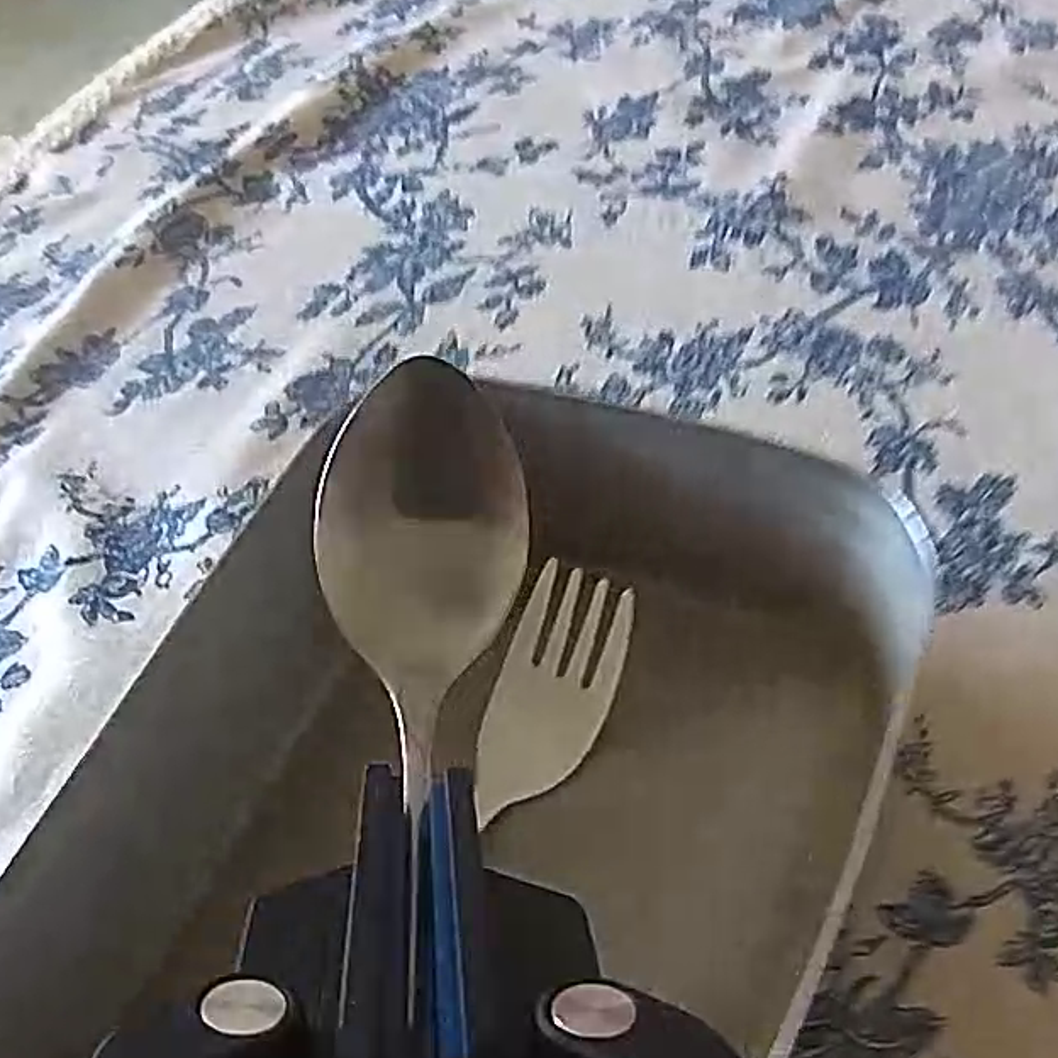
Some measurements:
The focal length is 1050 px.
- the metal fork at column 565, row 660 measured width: 24 mm
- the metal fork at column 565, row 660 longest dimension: 52 mm
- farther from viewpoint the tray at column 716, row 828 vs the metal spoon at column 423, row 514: The tray
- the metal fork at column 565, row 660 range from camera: 217 mm
